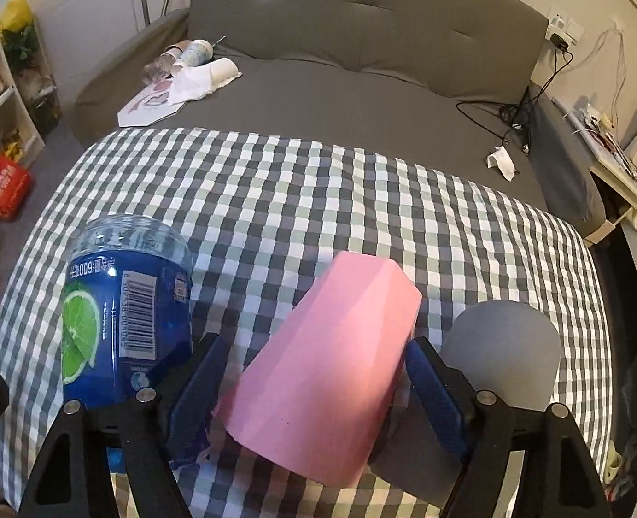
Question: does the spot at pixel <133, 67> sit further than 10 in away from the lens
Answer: Yes

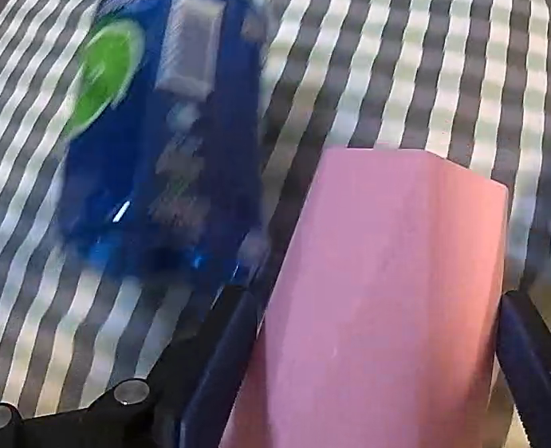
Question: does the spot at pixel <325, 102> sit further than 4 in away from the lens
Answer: Yes

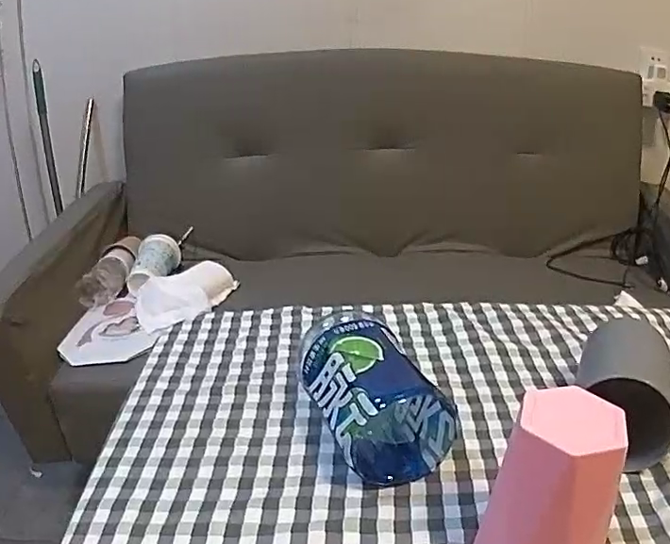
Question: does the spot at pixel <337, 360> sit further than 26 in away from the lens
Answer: No

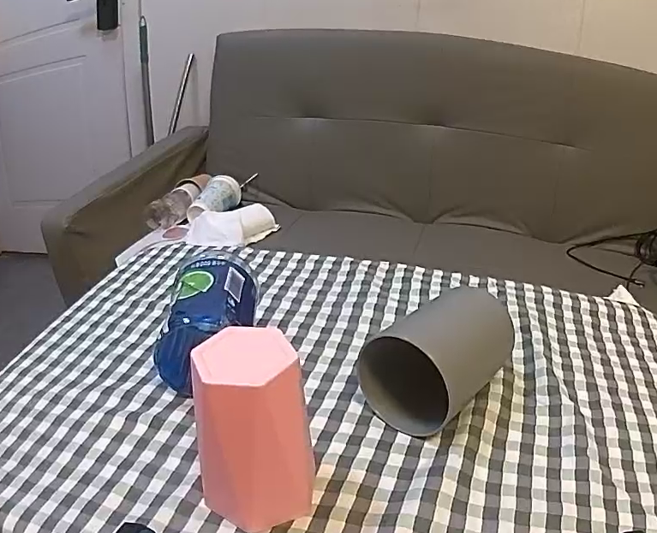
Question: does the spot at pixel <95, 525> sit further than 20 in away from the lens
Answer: No

